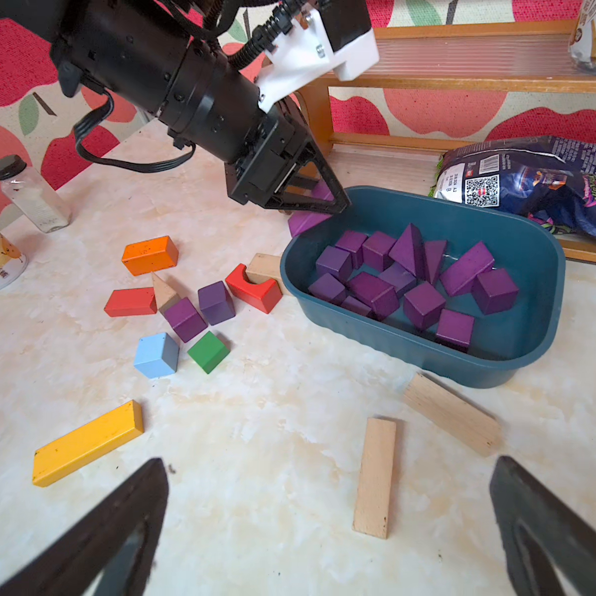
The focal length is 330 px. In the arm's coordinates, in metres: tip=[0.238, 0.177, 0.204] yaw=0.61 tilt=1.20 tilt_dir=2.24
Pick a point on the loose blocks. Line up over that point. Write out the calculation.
Loose blocks: at (156, 356)
Spot straight below the gripper: (366, 556)
Gap right in the image ≈ -0.195 m
Gap up in the image ≈ 0.145 m
Image right, in the arm's axes = (cos(yaw), sin(yaw)) = (cos(0.61), sin(0.61)) = (0.820, 0.573)
Image up, in the arm's axes = (-sin(yaw), cos(yaw)) = (-0.573, 0.820)
Move = gap right × image right + gap up × image up = -0.195 × (0.820, 0.573) + 0.145 × (-0.573, 0.820) = (-0.243, 0.007) m
Target = tip + move = (0.238, 0.177) + (-0.243, 0.007) = (-0.005, 0.184) m
Length of the move = √((-0.243)² + 0.007²) = 0.243 m
Lined up before moving (within 0.02 m)? 0.243 ≥ 0.02, so no
